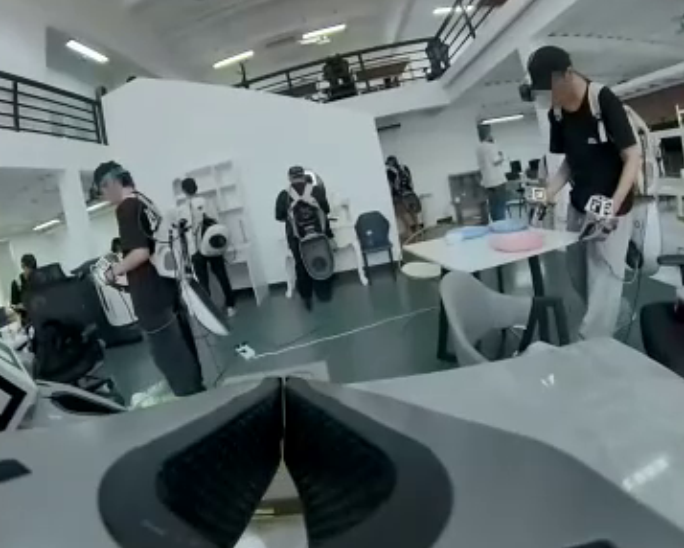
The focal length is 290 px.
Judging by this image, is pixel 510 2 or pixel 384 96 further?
pixel 384 96

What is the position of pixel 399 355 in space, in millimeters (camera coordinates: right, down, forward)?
(403, 563, 2029)

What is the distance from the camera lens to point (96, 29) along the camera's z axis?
111.81 inches

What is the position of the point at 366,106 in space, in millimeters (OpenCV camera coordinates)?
(529, -2915, 4629)

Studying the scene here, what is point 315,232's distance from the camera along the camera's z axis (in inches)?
115.88

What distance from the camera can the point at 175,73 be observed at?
17.140ft

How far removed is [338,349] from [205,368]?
1101 mm

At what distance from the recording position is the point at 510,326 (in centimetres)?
109.6

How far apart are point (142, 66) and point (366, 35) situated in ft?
19.714

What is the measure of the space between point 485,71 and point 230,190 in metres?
3.958

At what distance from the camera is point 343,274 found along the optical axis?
4.087m

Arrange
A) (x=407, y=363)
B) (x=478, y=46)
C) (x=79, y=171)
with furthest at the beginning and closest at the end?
1. (x=478, y=46)
2. (x=79, y=171)
3. (x=407, y=363)

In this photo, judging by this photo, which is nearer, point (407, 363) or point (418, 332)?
point (407, 363)

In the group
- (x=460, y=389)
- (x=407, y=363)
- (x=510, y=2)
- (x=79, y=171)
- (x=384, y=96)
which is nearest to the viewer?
(x=460, y=389)

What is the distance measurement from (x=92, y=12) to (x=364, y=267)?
646.9cm

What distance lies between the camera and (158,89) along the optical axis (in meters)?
2.947

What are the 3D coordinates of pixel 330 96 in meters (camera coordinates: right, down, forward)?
(-0.113, -3.278, 4.799)

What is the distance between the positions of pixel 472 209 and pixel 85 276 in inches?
274.52

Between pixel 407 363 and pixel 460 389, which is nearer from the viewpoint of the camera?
pixel 460 389

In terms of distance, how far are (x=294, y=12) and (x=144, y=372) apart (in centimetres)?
787.2

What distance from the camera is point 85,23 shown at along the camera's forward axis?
257.3cm

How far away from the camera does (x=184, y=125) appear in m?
3.144

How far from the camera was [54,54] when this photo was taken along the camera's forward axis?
273.7 centimetres
